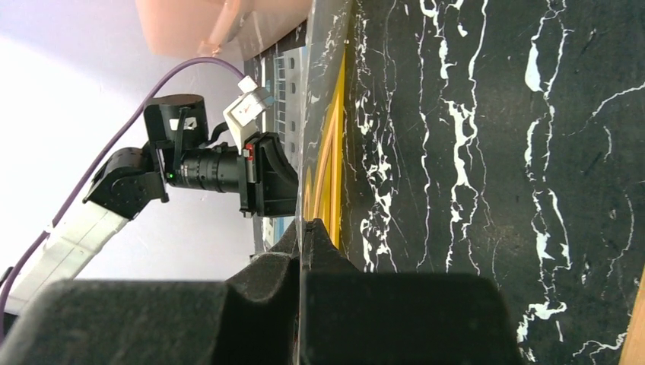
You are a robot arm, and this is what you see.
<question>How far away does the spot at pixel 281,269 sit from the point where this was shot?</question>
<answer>Somewhere near 3.3 inches.</answer>
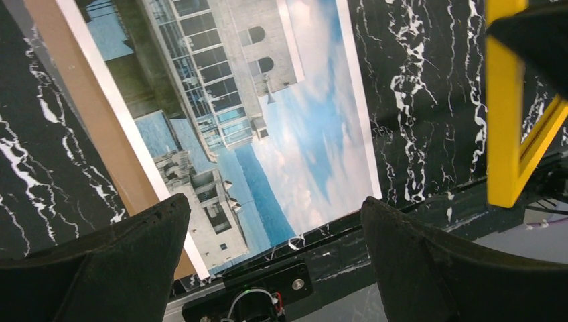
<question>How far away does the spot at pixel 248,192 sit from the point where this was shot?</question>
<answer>Somewhere near 15.3 inches.</answer>
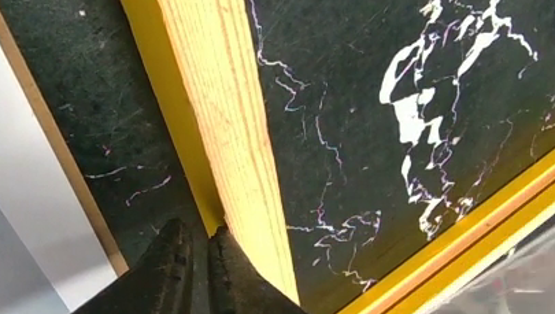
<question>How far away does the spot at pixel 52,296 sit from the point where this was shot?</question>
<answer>Somewhere near 5.5 inches.</answer>
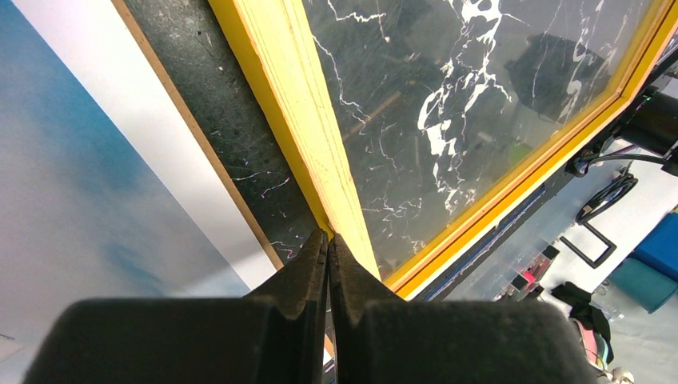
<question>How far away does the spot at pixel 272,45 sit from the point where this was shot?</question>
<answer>Somewhere near 3.6 inches.</answer>
